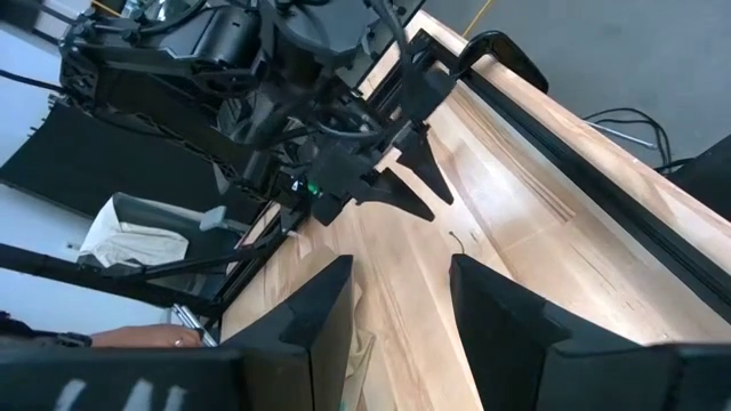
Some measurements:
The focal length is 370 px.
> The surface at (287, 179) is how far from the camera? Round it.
71 centimetres.
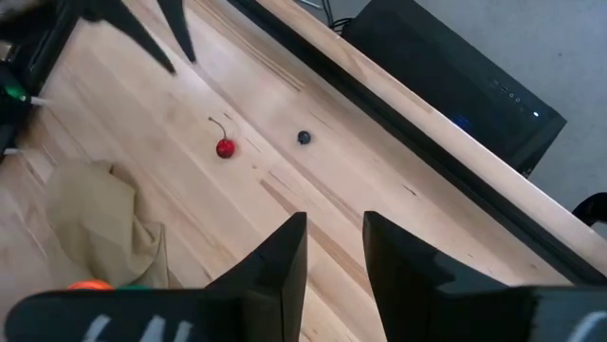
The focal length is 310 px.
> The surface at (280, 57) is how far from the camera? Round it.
36 centimetres.
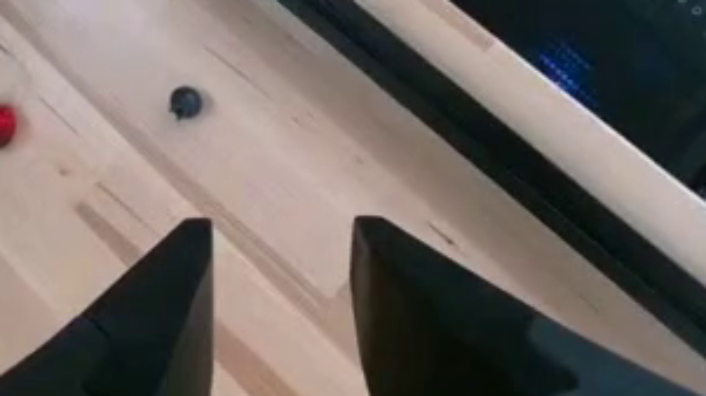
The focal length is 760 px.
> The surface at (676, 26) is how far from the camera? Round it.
66 centimetres.
